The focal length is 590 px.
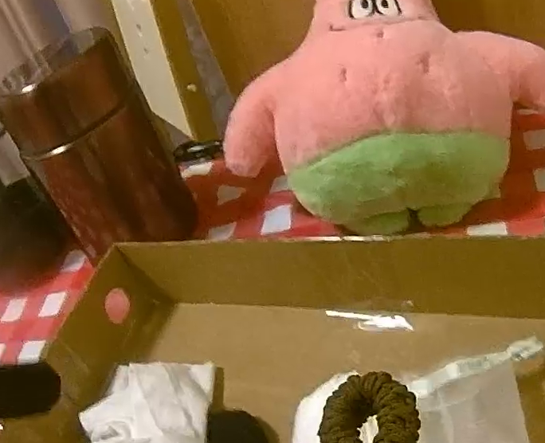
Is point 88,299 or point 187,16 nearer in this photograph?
point 88,299

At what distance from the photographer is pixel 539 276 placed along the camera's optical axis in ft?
0.940

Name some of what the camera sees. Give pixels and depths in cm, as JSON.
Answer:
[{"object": "folded white cloth", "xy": [152, 434], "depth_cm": 30.0}, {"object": "pale drawstring pouch", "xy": [477, 411], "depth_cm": 25.2}, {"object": "brown cylindrical canister", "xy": [94, 147], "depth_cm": 43.7}]

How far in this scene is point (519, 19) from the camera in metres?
0.433

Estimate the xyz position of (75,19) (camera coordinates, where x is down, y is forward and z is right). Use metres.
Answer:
(-0.550, 1.478, -0.539)

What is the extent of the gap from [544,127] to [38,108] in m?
0.392

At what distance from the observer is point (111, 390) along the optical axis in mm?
382

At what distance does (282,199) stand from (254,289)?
0.122 m

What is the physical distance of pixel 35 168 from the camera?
0.456 meters

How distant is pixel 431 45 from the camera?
35.4 cm

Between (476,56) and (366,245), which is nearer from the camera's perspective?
(366,245)

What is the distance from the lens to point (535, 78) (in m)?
0.362

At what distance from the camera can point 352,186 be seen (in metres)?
0.375

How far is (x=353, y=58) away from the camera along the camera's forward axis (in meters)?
0.357

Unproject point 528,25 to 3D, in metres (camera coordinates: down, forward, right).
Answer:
(-0.166, 0.434, 0.198)

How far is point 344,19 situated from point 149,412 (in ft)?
0.902

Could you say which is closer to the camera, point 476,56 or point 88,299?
point 476,56

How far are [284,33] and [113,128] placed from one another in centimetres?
16.5
